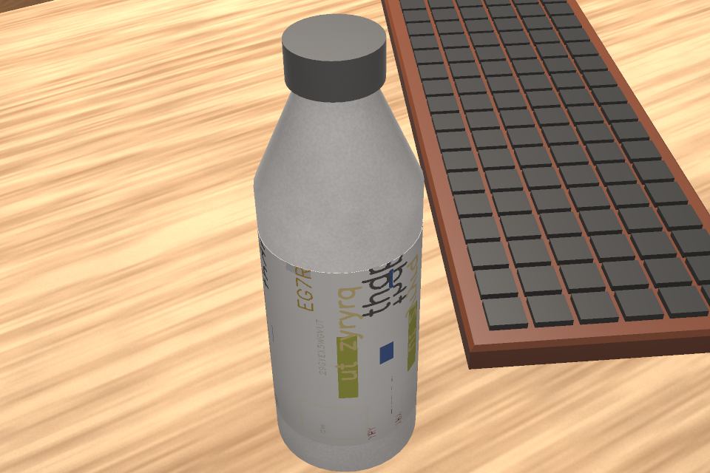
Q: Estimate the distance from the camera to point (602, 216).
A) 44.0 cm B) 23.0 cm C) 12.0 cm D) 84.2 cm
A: A
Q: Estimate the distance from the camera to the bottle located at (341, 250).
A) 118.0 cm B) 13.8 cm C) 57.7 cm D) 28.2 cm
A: D
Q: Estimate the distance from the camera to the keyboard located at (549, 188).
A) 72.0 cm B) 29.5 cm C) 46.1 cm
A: C
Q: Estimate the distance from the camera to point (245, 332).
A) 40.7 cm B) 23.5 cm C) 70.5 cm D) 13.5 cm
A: A
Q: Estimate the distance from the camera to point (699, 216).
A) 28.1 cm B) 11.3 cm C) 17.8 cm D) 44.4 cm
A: D
